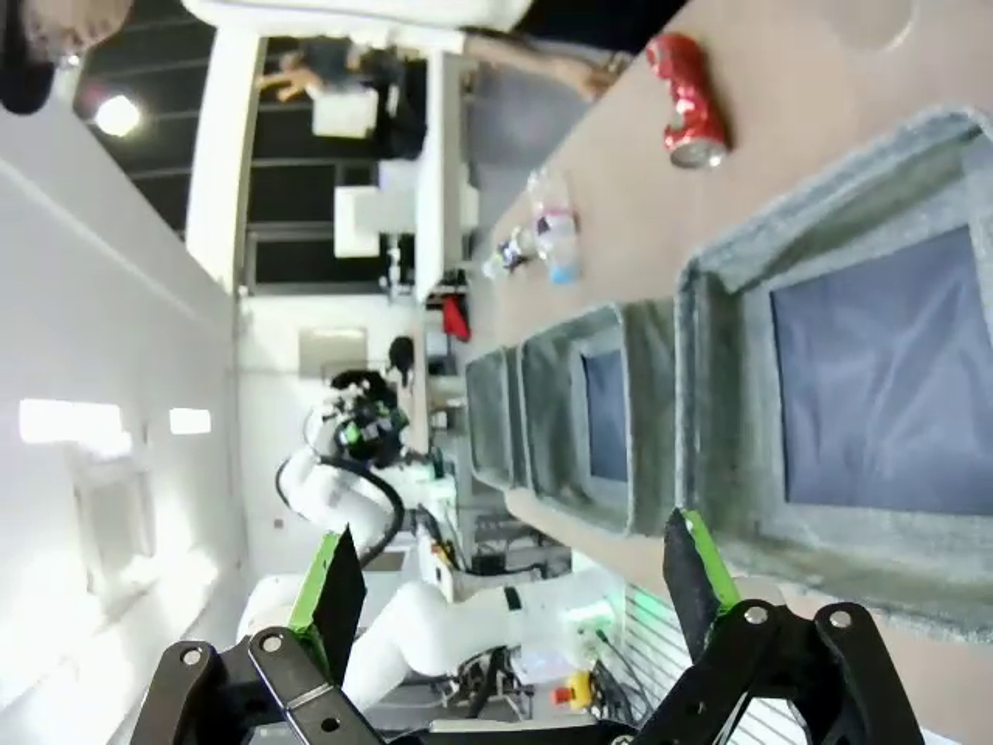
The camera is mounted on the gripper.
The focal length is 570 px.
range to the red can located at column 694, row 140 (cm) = 41
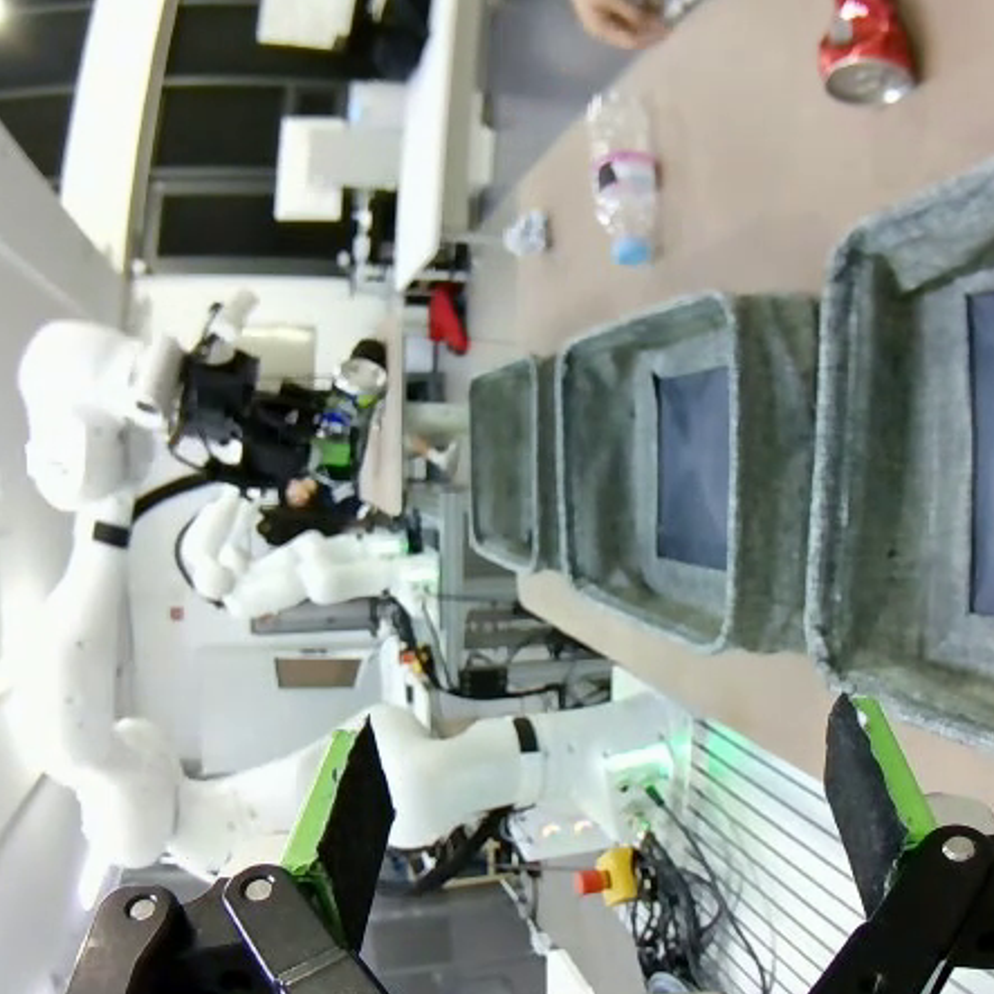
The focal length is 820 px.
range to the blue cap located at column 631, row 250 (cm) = 69
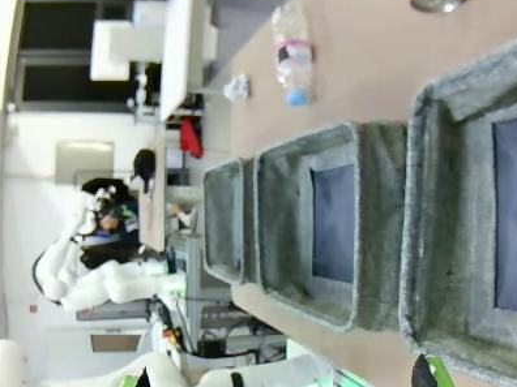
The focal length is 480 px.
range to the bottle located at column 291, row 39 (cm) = 69
